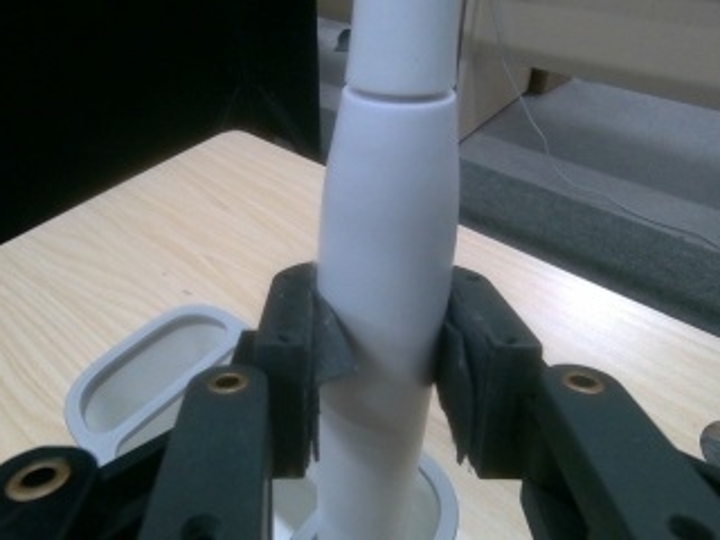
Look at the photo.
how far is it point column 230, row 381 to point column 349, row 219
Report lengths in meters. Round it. It comes to 0.03 m.
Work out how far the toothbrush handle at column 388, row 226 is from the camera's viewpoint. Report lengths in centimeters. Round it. 8 cm from the camera.
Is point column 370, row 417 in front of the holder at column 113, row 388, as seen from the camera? Yep
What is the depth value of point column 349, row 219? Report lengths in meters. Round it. Roughly 0.08 m from the viewpoint.
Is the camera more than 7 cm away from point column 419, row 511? Yep
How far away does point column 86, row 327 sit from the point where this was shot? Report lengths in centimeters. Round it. Depth: 35 cm.
